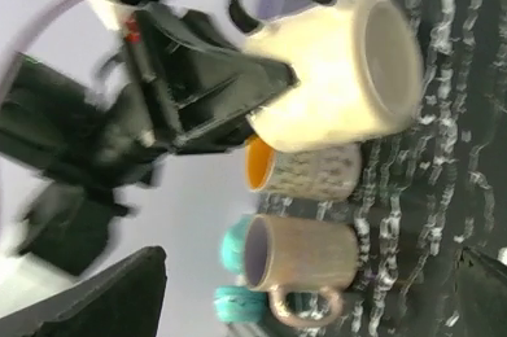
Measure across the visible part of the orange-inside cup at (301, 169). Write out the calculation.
True size: about 13.9 cm
Endpoints: (245, 165), (359, 174)
Size in pixels = sqrt((359 - 245)^2 + (174 - 165)^2) = 114 px
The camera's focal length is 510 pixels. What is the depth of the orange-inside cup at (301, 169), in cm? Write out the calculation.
Distance from the camera = focal length * true size / size in pixels = 510 * 13.9 / 114 = 62.2 cm
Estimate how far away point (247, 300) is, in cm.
77.7
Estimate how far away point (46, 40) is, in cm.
73.6
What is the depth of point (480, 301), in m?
0.12
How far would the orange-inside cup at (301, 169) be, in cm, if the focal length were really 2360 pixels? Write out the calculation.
Distance from the camera = focal length * true size / size in pixels = 2360 * 13.9 / 114 = 287.8 cm
